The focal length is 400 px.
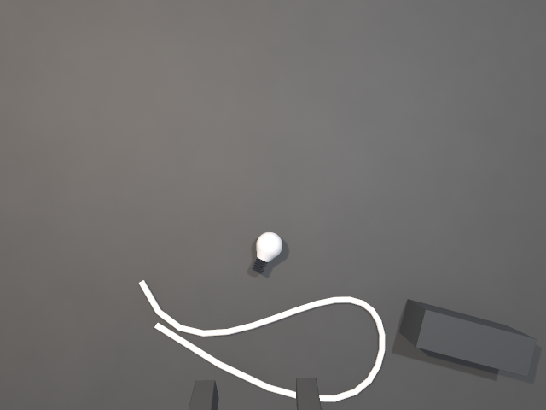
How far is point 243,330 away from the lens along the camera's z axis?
1.429 ft

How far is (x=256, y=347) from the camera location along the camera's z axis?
1.448ft

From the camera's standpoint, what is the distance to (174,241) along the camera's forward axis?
1.452 ft

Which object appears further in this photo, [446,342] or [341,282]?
[341,282]

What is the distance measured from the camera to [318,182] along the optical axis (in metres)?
0.447

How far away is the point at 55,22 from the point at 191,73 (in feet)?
0.536

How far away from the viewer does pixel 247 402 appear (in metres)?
0.440

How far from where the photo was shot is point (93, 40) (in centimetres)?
44.7

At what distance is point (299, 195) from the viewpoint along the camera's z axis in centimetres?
44.7

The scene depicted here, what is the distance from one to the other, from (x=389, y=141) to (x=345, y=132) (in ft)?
0.166

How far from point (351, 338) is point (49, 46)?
47.2cm

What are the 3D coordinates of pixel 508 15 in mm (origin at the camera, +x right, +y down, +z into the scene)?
(272, -218, 456)

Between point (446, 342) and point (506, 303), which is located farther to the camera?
point (506, 303)

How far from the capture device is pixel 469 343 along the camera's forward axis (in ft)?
1.295

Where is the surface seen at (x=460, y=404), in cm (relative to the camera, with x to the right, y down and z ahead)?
(21.0, 22.3, 44.4)

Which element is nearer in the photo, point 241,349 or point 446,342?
point 446,342

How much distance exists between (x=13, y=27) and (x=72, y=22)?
0.066 meters

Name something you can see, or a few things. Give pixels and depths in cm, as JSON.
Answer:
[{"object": "bulb", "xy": [266, 250], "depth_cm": 41.7}, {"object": "block", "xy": [467, 337], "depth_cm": 39.5}]
